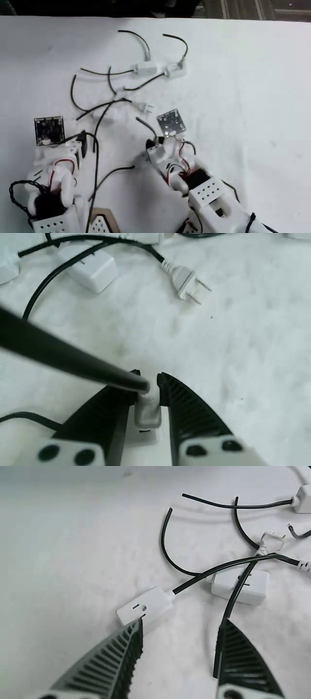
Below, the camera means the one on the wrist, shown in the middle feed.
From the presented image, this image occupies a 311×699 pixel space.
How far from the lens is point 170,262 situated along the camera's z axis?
190 mm

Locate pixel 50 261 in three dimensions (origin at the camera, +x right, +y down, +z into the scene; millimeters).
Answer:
(-107, -89, 233)

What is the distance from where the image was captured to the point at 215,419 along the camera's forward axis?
9.2 centimetres

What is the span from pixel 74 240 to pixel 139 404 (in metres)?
0.156

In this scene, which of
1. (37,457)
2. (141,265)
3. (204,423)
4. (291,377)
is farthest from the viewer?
(141,265)

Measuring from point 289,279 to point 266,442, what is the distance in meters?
0.130

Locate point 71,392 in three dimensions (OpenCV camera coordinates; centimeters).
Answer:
(-6.3, 3.6, 17.3)

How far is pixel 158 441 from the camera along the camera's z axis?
15.2 centimetres

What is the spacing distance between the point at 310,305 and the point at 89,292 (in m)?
0.183

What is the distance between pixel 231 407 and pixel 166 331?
0.074 metres

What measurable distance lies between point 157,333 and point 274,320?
0.300ft

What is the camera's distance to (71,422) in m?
0.089

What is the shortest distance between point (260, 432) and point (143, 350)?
0.328 ft

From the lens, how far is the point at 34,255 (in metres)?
0.239

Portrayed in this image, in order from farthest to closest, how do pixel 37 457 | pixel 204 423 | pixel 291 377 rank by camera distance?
pixel 291 377, pixel 204 423, pixel 37 457

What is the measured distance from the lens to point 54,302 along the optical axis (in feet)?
0.684

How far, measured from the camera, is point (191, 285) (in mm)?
175

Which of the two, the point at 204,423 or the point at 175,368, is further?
the point at 175,368

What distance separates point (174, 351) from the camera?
17.2cm

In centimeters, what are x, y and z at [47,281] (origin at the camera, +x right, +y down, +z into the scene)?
(-8.5, -5.2, 17.9)

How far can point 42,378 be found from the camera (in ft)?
0.594

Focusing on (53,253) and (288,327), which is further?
(53,253)
